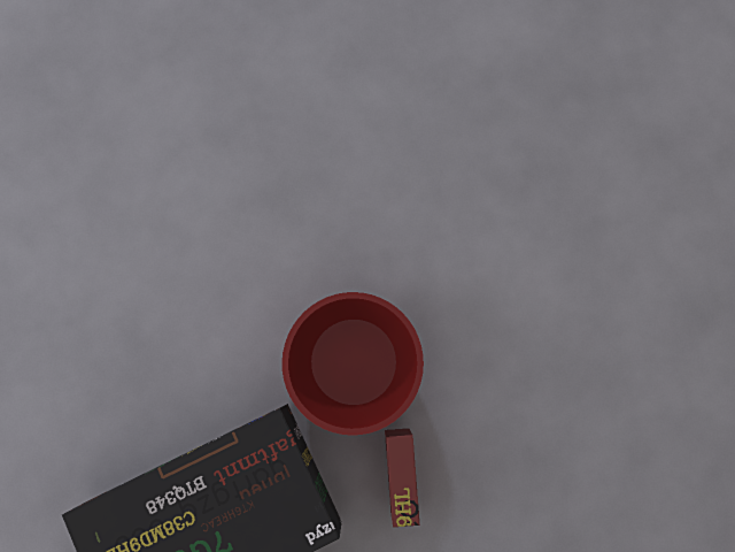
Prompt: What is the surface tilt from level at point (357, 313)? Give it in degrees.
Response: 59°

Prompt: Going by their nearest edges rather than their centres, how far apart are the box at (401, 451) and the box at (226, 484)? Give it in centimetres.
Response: 3.3 centimeters

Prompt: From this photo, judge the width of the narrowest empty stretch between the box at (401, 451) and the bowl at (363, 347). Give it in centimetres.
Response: 0.6 centimeters

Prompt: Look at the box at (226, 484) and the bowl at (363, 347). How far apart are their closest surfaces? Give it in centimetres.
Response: 0.9 centimeters

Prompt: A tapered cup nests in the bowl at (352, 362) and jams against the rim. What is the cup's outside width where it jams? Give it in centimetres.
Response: 8.1 centimeters

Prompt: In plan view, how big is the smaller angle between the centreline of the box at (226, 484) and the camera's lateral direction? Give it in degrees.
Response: 26°

